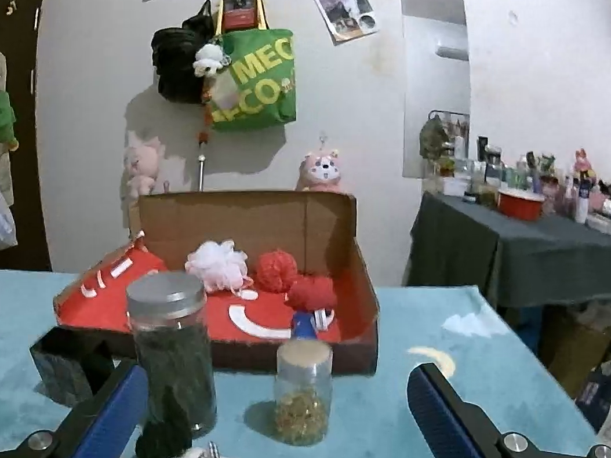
If a hook dragged the tall lidded jar at (174, 357) horizontally until it lined up with the picture's centre, would it move right or left?
Right.
Panning which way, left or right, would bring the black pompom through the centre of the view before it exits?
Left.
Starting at the middle of the photo, does the path to the black pompom head away from or towards the right border?
Away from.
Suppose one were moved onto the camera's line of sight to the other, both keeping their distances. Which of the red loofah at (277, 270) or the small jar at (303, 392) would be blocked?
The red loofah.
After the wrist spins the camera half a turn around its viewing axis, where would the tall lidded jar at (174, 357) be relative to the small jar at (303, 392): right or left?
Right.
If an editor dragged the two together until they overlapped, respecting occlusion by depth, which of the black pompom or the white loofah at (218, 264) would stay fully visible?
The black pompom.
